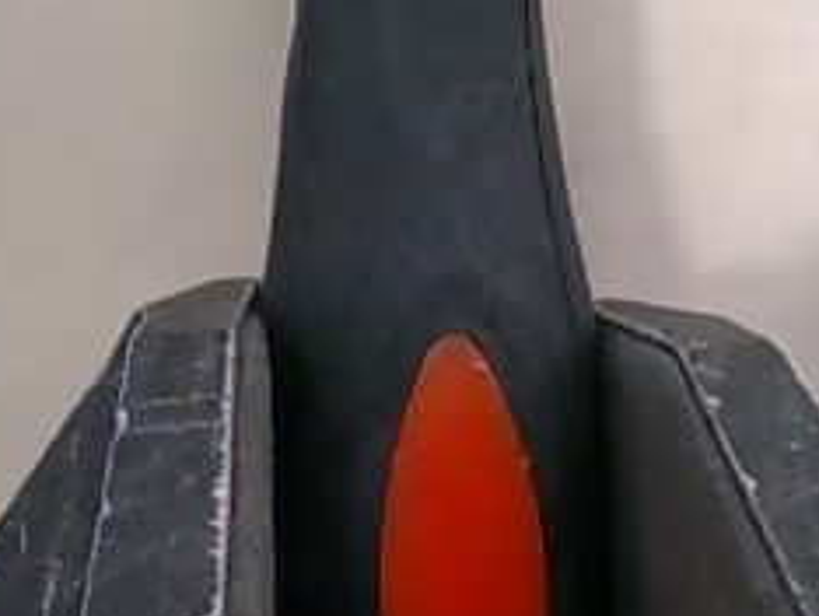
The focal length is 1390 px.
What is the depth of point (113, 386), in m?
0.079
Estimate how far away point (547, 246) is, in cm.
8.9
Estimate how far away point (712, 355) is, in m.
0.081
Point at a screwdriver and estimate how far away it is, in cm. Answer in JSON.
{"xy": [432, 334], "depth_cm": 8.6}
